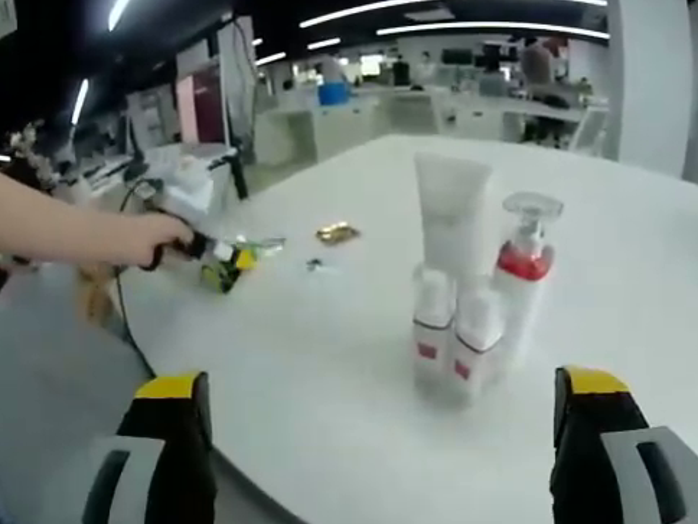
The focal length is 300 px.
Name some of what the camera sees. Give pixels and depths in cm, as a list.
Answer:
- tall white tube [449,221]: 22.0 cm
- red-collared pump bottle [522,270]: 18.4 cm

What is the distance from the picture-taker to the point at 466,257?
0.225 m

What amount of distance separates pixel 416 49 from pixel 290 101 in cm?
230.2

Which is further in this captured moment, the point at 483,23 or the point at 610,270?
the point at 483,23

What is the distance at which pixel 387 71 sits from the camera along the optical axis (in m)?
4.158

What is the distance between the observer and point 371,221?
557 mm

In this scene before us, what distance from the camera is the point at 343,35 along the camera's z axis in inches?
154.60

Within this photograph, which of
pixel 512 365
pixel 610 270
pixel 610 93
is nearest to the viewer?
pixel 512 365

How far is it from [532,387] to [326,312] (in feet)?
0.806

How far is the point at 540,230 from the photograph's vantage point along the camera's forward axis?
17.3 cm

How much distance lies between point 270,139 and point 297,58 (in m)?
1.966

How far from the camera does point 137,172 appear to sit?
2.380 feet

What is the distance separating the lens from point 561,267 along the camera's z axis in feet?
1.172

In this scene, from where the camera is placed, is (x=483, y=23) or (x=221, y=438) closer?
(x=221, y=438)

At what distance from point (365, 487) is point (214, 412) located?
16.4 cm

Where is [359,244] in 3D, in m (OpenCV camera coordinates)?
(0.017, -0.028, 0.492)

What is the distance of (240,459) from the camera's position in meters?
0.216

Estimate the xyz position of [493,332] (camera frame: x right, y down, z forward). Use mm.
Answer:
(95, 49, 183)
